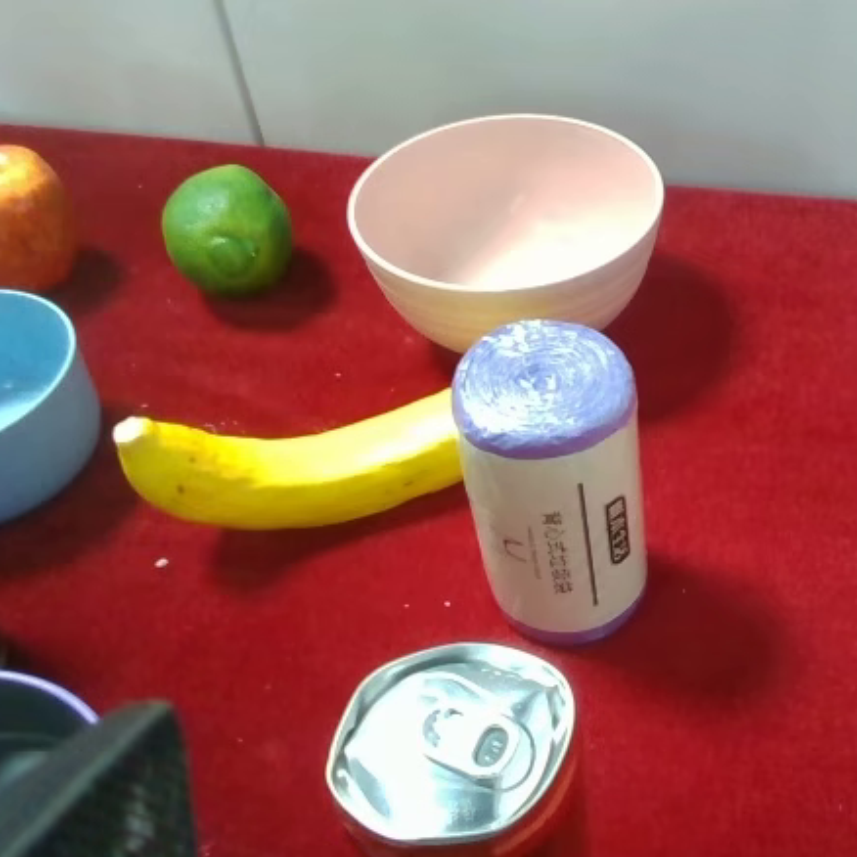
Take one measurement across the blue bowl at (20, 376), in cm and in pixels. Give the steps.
True span ≈ 9.6 cm
Edge pixels: (39, 298), (39, 503)
Span in the image = 503 − 298 = 205 px
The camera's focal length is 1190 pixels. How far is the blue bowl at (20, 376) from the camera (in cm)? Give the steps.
Distance = focal length × true span ÷ span in the image = 1190 × 9.6 ÷ 205 = 55.7 cm
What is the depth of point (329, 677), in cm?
46.5
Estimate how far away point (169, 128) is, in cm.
77.9
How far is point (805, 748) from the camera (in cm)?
43.6
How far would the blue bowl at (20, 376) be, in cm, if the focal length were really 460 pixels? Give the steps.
Distance = focal length × true span ÷ span in the image = 460 × 9.6 ÷ 205 = 21.5 cm
